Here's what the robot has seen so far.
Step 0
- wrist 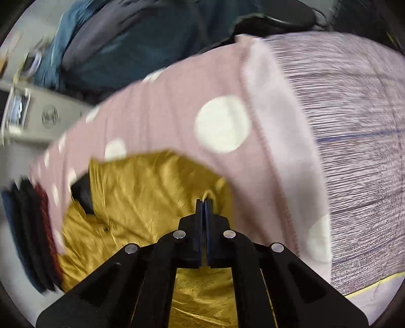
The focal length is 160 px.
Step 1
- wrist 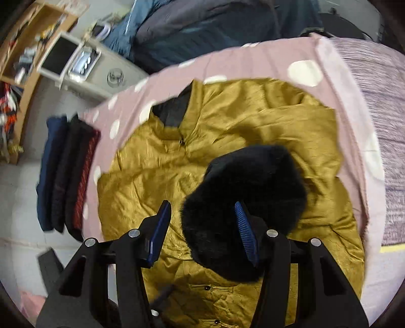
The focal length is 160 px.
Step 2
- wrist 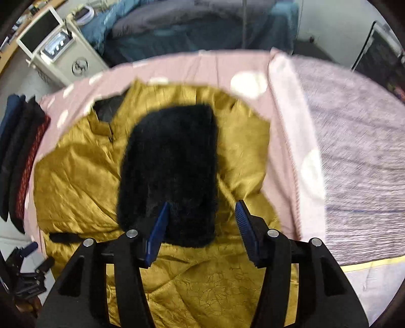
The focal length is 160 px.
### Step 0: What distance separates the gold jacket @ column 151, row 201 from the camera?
15.7 cm or so.

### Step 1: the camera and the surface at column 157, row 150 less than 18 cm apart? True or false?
false

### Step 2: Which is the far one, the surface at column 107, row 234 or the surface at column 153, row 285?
The surface at column 107, row 234 is further.

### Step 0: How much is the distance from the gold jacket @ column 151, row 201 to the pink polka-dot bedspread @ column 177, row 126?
9.7 cm or so.

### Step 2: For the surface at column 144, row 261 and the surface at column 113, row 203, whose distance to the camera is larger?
The farther one is the surface at column 113, row 203.

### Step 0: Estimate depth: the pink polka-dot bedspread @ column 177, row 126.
I'd say 18.9 cm.

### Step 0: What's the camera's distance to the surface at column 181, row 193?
14.5 cm.

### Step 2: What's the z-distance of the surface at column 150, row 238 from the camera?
I'd estimate 7.5 cm.

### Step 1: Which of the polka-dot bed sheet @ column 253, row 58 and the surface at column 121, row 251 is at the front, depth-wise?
The surface at column 121, row 251 sits closer.

